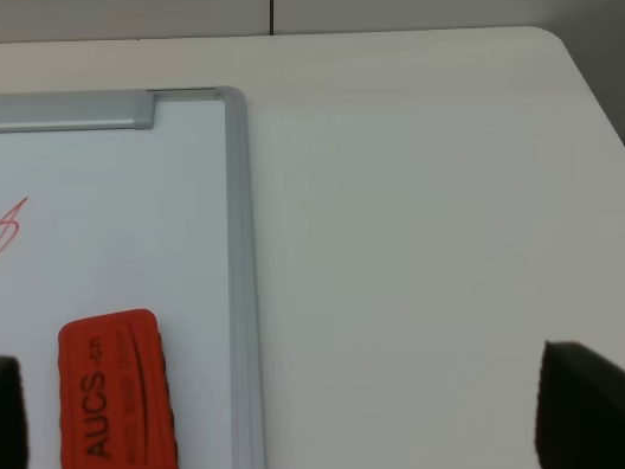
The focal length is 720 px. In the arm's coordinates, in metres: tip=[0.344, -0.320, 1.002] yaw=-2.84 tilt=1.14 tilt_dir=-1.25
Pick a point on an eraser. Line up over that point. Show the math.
Eraser: at (114, 391)
Going straight down, the gripper lands: below the image
Error right in the image: about -0.074 m
Error up in the image: about 0.122 m
Image right, in the arm's axes = (cos(yaw), sin(yaw)) = (cos(-2.84), sin(-2.84)) = (-0.955, -0.297)
Image up, in the arm's axes = (-sin(yaw), cos(yaw)) = (0.297, -0.955)
Move = error right * image right + error up * image up = -0.074 * (-0.955, -0.297) + 0.122 * (0.297, -0.955) = (0.107, -0.095) m
Goal = tip + move = (0.344, -0.320) + (0.107, -0.095) = (0.451, -0.415) m
Length of the move = sqrt(0.107^2 + (-0.095)^2) = 0.143 m
Already lined up (within 0.02 m)? 0.143 >= 0.02, so no
